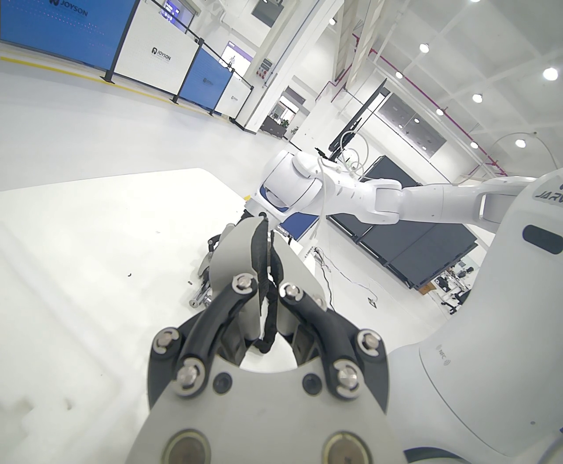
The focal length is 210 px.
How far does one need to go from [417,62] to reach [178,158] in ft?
21.268

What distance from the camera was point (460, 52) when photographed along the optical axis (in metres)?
3.837

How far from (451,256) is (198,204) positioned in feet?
15.705

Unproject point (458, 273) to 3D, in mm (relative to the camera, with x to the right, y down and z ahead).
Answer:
(4861, 958, 5143)

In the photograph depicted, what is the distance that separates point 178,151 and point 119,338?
251.6 cm

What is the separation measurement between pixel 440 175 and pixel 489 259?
7.528 meters

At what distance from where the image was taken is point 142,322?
0.286m

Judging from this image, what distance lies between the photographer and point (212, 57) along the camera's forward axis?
3772mm

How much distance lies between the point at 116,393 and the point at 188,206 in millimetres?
455

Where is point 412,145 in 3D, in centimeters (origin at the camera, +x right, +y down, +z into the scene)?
(418.2, -262.1, 591.6)

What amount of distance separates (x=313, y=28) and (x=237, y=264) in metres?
5.972

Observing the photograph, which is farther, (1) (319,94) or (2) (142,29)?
(1) (319,94)

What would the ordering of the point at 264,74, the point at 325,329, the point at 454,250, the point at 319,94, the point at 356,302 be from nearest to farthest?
the point at 325,329 < the point at 356,302 < the point at 454,250 < the point at 264,74 < the point at 319,94

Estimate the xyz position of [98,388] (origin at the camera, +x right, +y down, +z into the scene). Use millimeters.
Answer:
(-180, 161, 205)

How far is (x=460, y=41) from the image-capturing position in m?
3.628

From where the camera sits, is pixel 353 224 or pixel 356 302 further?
pixel 353 224

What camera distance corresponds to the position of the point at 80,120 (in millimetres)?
1615

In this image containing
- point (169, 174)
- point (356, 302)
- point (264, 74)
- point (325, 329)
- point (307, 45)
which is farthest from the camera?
point (264, 74)

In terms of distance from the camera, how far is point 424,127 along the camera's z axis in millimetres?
5786

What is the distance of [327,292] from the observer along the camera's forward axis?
2.084 metres

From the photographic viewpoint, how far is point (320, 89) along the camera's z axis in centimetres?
633.1

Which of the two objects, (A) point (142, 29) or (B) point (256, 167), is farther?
(B) point (256, 167)

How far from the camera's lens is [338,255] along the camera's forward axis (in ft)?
10.284
